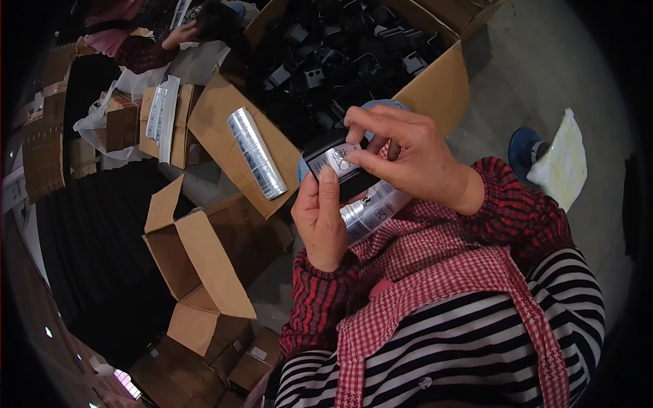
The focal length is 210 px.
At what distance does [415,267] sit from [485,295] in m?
0.171

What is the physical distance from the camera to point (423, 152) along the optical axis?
159 mm

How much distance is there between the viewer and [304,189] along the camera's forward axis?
0.757 ft

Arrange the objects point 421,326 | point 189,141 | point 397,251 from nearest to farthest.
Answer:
point 421,326 < point 397,251 < point 189,141

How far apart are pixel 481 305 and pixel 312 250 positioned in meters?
0.201

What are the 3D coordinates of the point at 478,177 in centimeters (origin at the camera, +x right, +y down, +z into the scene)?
(17.4, -3.3, 18.1)

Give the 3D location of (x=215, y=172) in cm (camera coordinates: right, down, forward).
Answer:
(-57.2, -19.4, 101.5)

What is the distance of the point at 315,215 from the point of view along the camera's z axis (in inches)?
9.06

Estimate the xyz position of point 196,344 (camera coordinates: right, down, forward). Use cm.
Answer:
(-37.8, 41.6, 44.9)

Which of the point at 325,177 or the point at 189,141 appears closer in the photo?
the point at 325,177

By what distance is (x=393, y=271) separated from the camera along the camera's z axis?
1.095ft

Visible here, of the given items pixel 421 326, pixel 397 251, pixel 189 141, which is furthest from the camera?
pixel 189 141

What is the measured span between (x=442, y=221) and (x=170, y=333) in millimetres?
895

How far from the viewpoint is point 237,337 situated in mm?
1220

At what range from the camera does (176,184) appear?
0.513m

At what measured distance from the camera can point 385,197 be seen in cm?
33.9

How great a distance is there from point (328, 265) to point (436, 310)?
0.138 metres

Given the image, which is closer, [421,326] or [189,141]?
[421,326]

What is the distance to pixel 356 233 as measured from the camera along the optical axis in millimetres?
377

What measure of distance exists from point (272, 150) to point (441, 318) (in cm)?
55.9

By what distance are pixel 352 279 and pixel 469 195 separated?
171 millimetres

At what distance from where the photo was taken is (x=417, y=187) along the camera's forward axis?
17.8 centimetres
